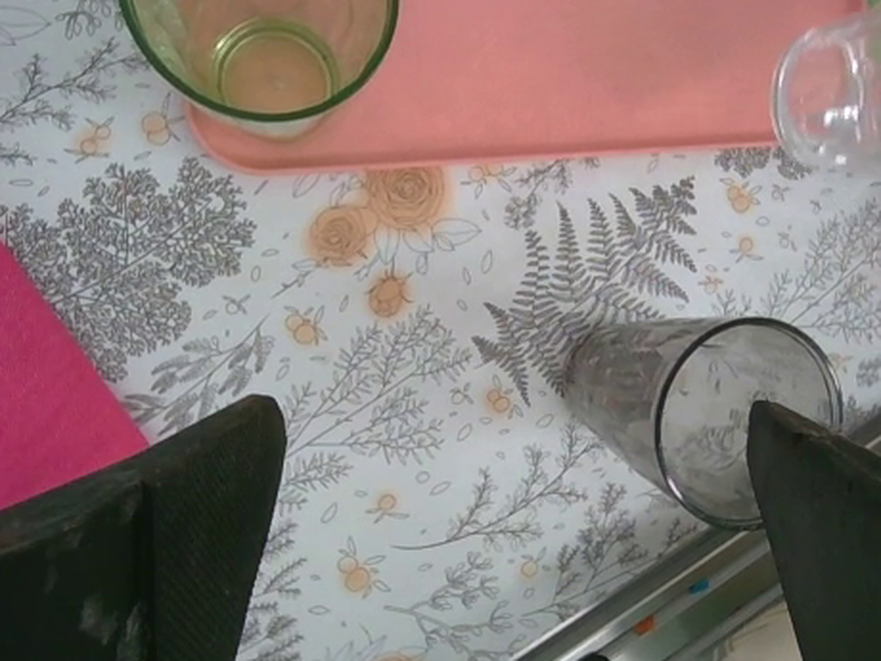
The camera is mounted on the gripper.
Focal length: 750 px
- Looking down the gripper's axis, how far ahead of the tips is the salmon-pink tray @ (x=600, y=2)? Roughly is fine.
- 0.31 m
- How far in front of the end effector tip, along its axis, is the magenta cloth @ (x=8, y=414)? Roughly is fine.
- 0.09 m
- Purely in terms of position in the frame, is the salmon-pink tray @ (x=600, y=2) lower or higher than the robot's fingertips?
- Higher
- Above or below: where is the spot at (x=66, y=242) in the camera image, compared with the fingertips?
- Above
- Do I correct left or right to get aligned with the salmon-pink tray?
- Right
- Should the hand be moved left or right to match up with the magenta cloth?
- Left
